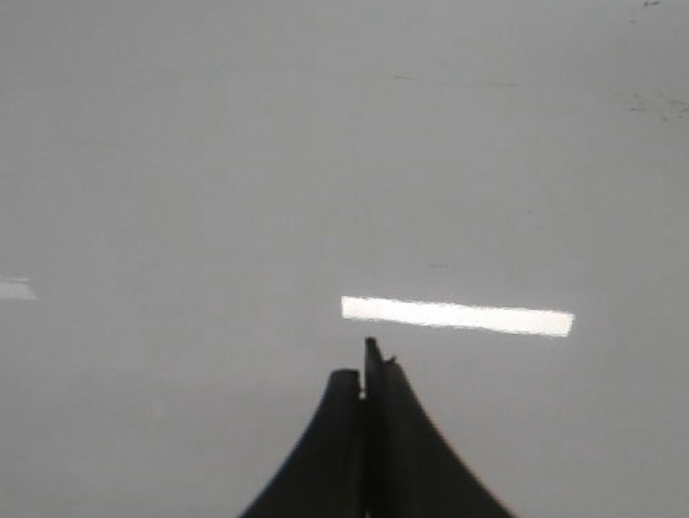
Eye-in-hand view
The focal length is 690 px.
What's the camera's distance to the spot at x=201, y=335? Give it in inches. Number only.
14
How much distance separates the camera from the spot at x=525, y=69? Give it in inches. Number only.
14
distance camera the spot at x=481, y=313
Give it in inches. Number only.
13
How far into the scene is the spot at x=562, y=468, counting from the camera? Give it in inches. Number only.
13
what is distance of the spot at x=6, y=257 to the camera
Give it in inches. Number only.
14
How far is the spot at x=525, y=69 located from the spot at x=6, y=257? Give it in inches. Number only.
11
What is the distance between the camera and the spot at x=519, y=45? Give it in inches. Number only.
14
